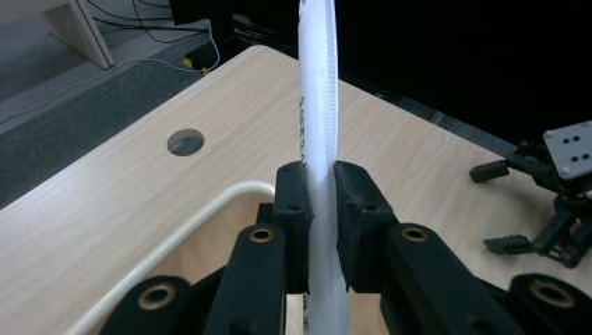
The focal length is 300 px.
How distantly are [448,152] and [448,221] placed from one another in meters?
0.11

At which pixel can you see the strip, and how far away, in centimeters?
[317,84], 11.6 centimeters

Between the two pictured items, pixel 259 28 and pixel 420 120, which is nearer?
pixel 420 120

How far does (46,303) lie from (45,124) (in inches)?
52.13

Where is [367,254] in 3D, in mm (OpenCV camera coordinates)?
(19, 23, 78)

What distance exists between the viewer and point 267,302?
0.05 m

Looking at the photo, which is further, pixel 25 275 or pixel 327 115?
pixel 25 275

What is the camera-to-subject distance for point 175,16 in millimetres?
1492

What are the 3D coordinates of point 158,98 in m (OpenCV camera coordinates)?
(-0.638, -0.322, 1.399)

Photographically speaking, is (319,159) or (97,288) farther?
(97,288)

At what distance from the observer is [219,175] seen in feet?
1.25

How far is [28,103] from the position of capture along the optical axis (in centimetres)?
134.0

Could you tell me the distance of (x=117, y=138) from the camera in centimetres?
40.8

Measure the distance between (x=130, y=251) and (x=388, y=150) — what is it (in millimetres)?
338

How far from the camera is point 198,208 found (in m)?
0.35

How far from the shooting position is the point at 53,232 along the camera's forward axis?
32.6 cm

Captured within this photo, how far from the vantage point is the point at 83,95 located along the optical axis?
138.7 centimetres

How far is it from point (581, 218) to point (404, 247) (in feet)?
1.07
